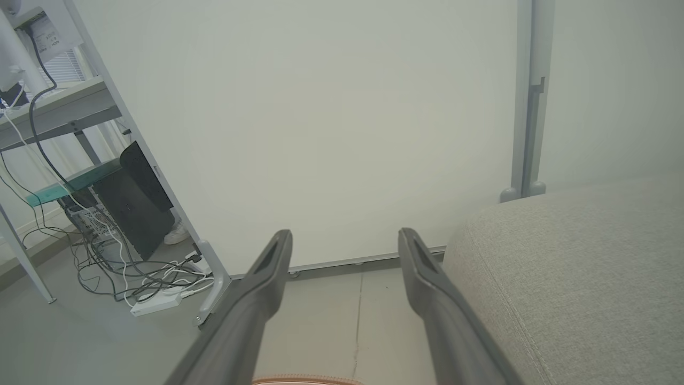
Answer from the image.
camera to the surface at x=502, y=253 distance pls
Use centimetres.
approximately 35.1 centimetres

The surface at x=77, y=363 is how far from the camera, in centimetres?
approximately 81.8 centimetres

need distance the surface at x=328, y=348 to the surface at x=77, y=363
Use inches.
approximately 33.6 inches

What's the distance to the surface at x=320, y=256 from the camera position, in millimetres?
approximately 856 millimetres

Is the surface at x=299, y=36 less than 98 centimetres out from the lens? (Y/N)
Y

